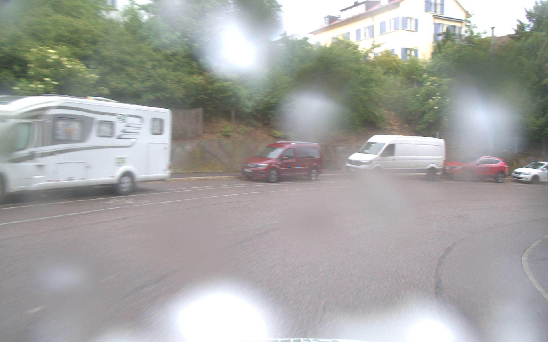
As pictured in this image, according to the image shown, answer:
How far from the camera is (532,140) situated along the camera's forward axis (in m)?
37.7

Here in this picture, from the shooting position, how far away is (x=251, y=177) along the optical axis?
22.9m

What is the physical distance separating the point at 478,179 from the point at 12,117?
92.7 feet

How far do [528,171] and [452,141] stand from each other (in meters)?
5.95

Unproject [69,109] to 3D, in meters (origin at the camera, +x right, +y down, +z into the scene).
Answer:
(-5.67, -1.52, 12.47)

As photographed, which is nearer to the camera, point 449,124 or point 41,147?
point 41,147

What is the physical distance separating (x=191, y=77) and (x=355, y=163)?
1045 centimetres

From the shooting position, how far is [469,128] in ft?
120

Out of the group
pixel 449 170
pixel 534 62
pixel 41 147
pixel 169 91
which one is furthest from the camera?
pixel 534 62

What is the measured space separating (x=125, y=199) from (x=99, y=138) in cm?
189

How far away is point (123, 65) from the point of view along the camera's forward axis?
23870 millimetres

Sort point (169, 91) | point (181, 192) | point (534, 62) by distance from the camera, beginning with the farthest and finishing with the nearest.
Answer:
point (534, 62) > point (169, 91) > point (181, 192)

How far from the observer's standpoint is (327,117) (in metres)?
33.0

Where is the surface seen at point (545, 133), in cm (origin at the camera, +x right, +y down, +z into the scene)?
(2010, -252, 3472)

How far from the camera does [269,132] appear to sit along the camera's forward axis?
28.4m

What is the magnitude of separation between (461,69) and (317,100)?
14.1m

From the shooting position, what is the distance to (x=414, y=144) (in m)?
27.6

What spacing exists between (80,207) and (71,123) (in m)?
2.40

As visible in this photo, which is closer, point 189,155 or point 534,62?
point 189,155

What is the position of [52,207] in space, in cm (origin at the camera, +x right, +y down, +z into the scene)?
(-570, 94, 1161)

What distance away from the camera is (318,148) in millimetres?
24312

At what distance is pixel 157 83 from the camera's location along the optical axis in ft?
73.5

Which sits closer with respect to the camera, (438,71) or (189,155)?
(189,155)
